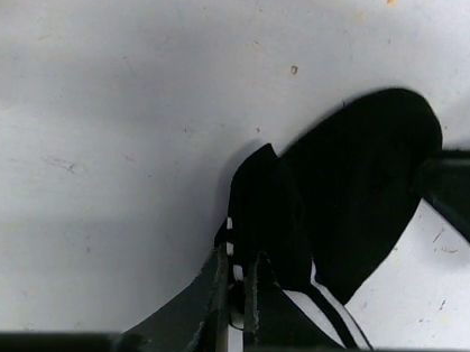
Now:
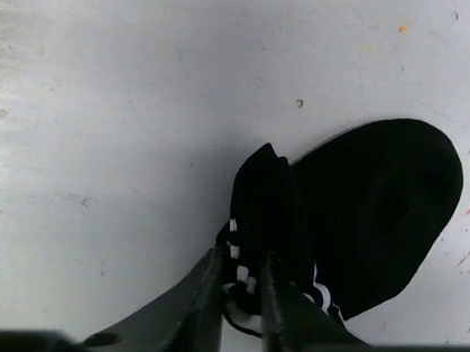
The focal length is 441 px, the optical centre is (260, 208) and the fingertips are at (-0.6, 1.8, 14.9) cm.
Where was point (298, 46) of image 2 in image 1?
[295, 10]
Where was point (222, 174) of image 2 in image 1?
[217, 143]
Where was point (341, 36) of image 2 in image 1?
[335, 2]
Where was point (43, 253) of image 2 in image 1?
[23, 227]
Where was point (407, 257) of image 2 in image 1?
[387, 235]
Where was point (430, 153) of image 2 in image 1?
[414, 125]
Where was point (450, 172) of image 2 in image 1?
[431, 138]
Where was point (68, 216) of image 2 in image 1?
[54, 184]
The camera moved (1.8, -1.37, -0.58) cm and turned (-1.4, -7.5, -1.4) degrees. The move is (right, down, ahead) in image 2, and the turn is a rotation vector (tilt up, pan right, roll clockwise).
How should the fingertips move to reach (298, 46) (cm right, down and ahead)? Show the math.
Match in image 1: (295, 10)
Lens distortion: small
Corrected for the turn = (295, 10) rotated by (1.4, 7.5, 1.4) degrees = (360, -6)
Disparity in x = 360 − 298 = 62 px
Pixels from centre = 360 − 260 = 100 px
Depth = (focal length × move right − pixels from centre × move ahead) / disparity = (441 × 1.8 − 100 × (-0.58)) / 62 = (793.8 − (-58)) / 62 = 851.8 / 62 = 13.7 cm
Right of the camera = (x − centre x) × depth / focal length = (298 − 260) × 13.7 / 441 = 1.2 cm
Down from the camera = (y − centre y) × depth / focal length = (46 − 208) × 13.7 / 441 = -5.0 cm
From the fingertips = (right, down, depth) − fingertips = (1.2, -5.0, 13.7) − (-0.6, 1.8, 14.9) = (1.8, -6.8, -1.2) cm
If I closed now, would that point be between the fingertips? no
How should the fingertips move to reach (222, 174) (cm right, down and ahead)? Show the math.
Match in image 1: (217, 143)
Lens distortion: small
Corrected for the turn = (217, 143) rotated by (1.4, 7.5, 1.4) degrees = (277, 132)
Disparity in x = 277 − 222 = 55 px
Pixels from centre = 277 − 260 = 17 px
Depth = (focal length × move right − pixels from centre × move ahead) / disparity = (441 × 1.8 − 17 × (-0.58)) / 55 = (793.8 − (-9.86)) / 55 = 803.66 / 55 = 14.6 cm
Right of the camera = (x − centre x) × depth / focal length = (222 − 260) × 14.6 / 441 = -1.3 cm
Down from the camera = (y − centre y) × depth / focal length = (174 − 208) × 14.6 / 441 = -1.1 cm
From the fingertips = (right, down, depth) − fingertips = (-1.3, -1.1, 14.6) − (-0.6, 1.8, 14.9) = (-0.7, -2.9, -0.3) cm
If I closed now, would that point be between the fingertips? no
